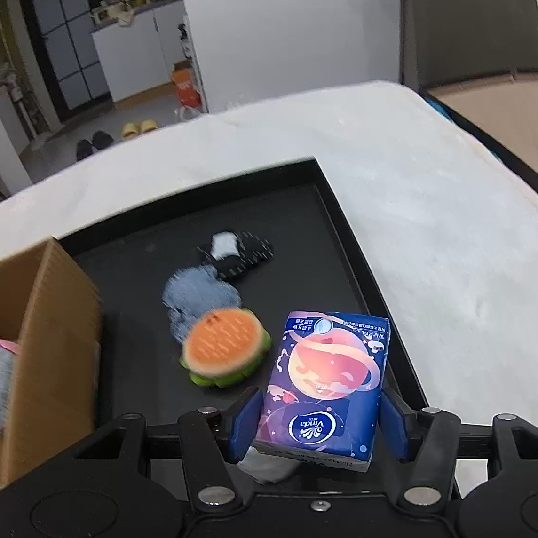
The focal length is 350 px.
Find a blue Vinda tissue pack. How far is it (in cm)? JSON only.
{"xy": [320, 412], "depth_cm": 12.2}
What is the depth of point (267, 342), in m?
0.244
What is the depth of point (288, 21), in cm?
106.2
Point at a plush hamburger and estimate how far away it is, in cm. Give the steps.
Position in the image: (228, 342)
Edge pixels: (189, 371), (259, 321)
Apparent size = √((259 − 189)² + (371 − 321)²) = 86 px
Real size ≈ 5.8 cm
Depth = focal length × real size ÷ apparent size = 350 × 5.8 ÷ 86 = 23.6 cm
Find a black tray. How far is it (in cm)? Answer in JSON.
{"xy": [129, 253], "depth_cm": 32.5}
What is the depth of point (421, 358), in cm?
23.6
